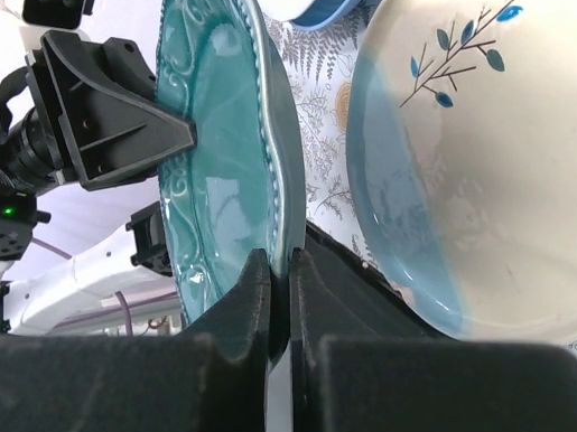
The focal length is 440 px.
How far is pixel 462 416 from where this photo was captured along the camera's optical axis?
3.1 cm

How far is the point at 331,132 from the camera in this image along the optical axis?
1.217 ft

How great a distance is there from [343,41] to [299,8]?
0.048 m

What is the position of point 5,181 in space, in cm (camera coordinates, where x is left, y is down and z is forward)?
(21.5, -2.6, 32.9)

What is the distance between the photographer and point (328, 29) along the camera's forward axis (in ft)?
1.152

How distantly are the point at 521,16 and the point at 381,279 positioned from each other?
0.201 metres

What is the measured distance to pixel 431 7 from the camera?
23.5cm

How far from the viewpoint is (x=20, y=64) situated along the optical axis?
2.149 ft

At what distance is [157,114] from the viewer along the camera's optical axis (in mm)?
244

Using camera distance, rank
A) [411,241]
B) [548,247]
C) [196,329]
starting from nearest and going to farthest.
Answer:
[196,329], [548,247], [411,241]

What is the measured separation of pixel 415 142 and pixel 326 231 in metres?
0.155

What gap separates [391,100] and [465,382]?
0.265 metres

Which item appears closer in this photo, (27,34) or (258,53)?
(258,53)

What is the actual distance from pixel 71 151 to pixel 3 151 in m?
0.089

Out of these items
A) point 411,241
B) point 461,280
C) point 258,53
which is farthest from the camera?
point 411,241

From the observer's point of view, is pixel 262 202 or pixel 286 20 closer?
pixel 262 202

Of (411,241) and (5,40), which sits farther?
(5,40)

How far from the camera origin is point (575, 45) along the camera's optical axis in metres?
0.169

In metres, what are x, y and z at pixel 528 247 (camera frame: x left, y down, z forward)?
(-0.115, 0.015, 0.210)

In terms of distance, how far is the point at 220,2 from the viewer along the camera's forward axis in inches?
7.64

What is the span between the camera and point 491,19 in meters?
0.202

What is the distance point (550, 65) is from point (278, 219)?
0.462 feet

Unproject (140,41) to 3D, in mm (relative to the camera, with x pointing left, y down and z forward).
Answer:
(242, -285, 708)
